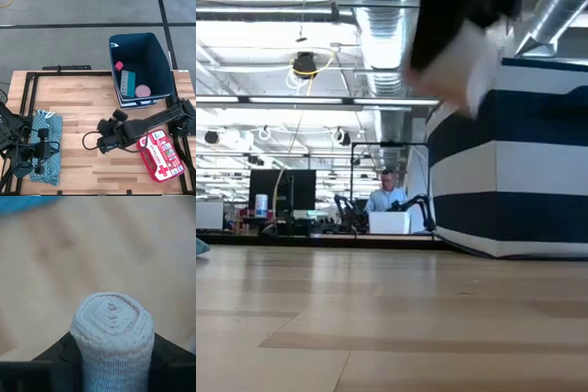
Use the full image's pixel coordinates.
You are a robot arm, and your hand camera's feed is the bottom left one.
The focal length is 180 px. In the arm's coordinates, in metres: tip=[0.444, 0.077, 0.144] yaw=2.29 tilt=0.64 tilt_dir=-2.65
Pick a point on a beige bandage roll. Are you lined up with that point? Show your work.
Beige bandage roll: pixel (112, 318)
Going straight down, the gripper lands at: (107, 325)
Gap right in the image ≈ -0.004 m
Gap up in the image ≈ 0.001 m
Image right, in the arm's axes = (cos(yaw), sin(yaw)) = (cos(2.29), sin(2.29)) = (-0.659, 0.752)
Image up, in the arm's axes = (-sin(yaw), cos(yaw)) = (-0.752, -0.659)
Move = gap right × image right + gap up × image up = -0.004 × (-0.659, 0.752) + 0.001 × (-0.752, -0.659) = (0.002, -0.004) m
New position = tip + move = (0.444, 0.077) + (0.002, -0.004) = (0.446, 0.073) m
Distance to move = √(0.002² + (-0.004)²) = 0.004 m
Lined up (within 0.02 m)? 0.004 < 0.02, so yes
